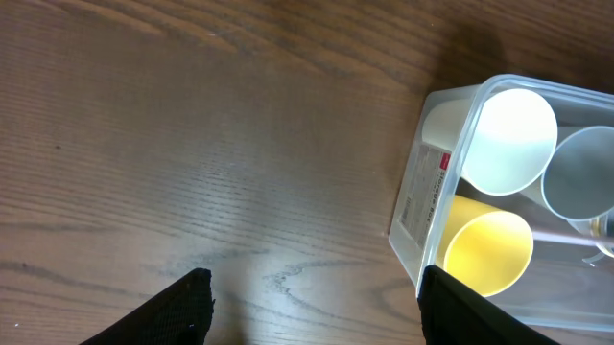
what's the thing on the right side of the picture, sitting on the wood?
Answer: It's a grey bin with several cup-like items in it.
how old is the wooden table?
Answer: can't tell from the photo
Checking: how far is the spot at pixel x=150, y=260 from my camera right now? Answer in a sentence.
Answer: The spot at pixel x=150, y=260 is at a depth of 305 mm.
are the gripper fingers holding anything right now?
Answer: no, nothing between them
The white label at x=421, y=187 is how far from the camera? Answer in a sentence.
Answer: The distance between the lens and the white label at x=421, y=187 is 265 mm.
